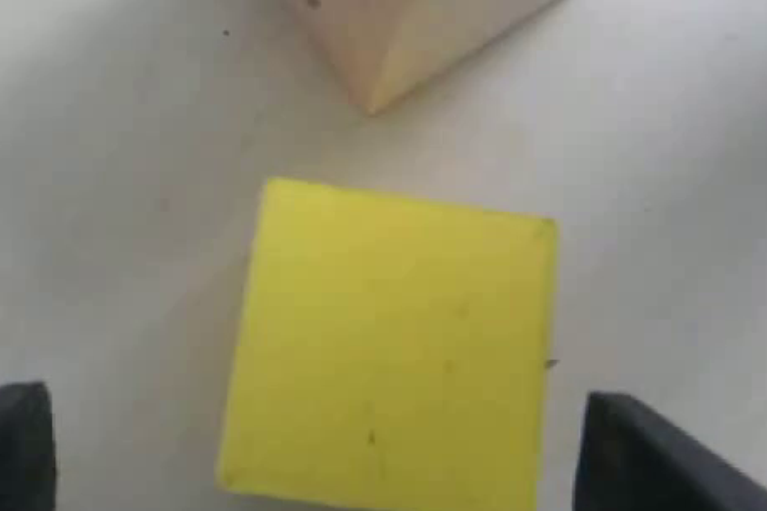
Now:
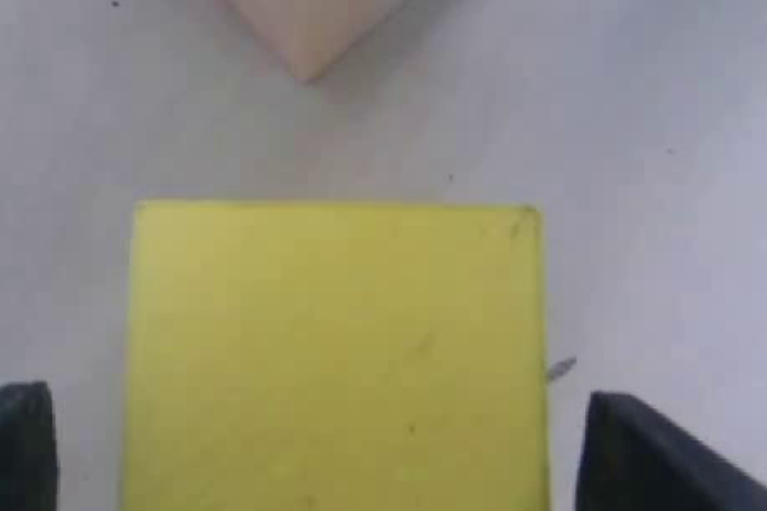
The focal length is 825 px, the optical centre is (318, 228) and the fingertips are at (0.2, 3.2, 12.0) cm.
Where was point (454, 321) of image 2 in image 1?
[487, 294]
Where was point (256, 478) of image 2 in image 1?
[331, 388]
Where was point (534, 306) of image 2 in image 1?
[546, 288]
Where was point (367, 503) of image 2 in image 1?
[409, 417]
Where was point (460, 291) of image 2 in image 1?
[493, 273]
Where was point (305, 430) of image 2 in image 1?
[370, 359]
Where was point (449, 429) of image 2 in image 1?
[475, 371]
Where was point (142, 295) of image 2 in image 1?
[263, 245]
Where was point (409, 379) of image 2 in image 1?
[449, 332]
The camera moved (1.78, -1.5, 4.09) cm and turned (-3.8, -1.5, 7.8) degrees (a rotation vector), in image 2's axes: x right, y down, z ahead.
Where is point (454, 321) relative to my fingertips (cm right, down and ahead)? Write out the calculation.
Same point in image 1: (487, 294)
Lens distortion: small
Corrected for the turn = (487, 294) rotated by (3.8, 1.5, -7.8) degrees = (513, 214)
Disparity in y = 214 - 321 = -107 px
Pixels from centre = 214 - 228 = -14 px
Depth = (focal length · move down - pixels from centre · move ahead) / disparity = (825 · (-1.5) - (-14) · 4.09) / (-107) = (-1237.5 - (-57.26)) / (-107) = -1180.24 / (-107) = 11.0 cm
Right of the camera = (x - centre x) · depth / focal length = (454 - 318) · 11.0 / 825 = 1.8 cm
Down from the camera = (y - centre y) · depth / focal length = (321 - 228) · 11.0 / 825 = 1.2 cm
Offset = (right, down, depth) - fingertips = (1.8, 1.2, 11.0) - (0.2, 3.2, 12.0) = (1.6, -2.0, -1.0) cm
Between the fingers? no
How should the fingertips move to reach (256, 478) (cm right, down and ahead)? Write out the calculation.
Same point in image 1: (331, 388)
Lens distortion: small
Corrected for the turn = (331, 388) rotated by (3.8, 1.5, -7.8) degrees = (370, 328)
Disparity in y = 328 - 478 = -150 px
Pixels from centre = 328 - 228 = 100 px
Depth = (focal length · move down - pixels from centre · move ahead) / disparity = (825 · (-1.5) - 100 · 4.09) / (-150) = (-1237.5 - 409) / (-150) = -1646.5 / (-150) = 11.0 cm
Right of the camera = (x - centre x) · depth / focal length = (256 - 318) · 11.0 / 825 = -0.8 cm
Down from the camera = (y - centre y) · depth / focal length = (478 - 228) · 11.0 / 825 = 3.3 cm
Offset = (right, down, depth) - fingertips = (-0.8, 3.3, 11.0) - (0.2, 3.2, 12.0) = (-1.0, 0.1, -1.0) cm
Between the fingers? yes
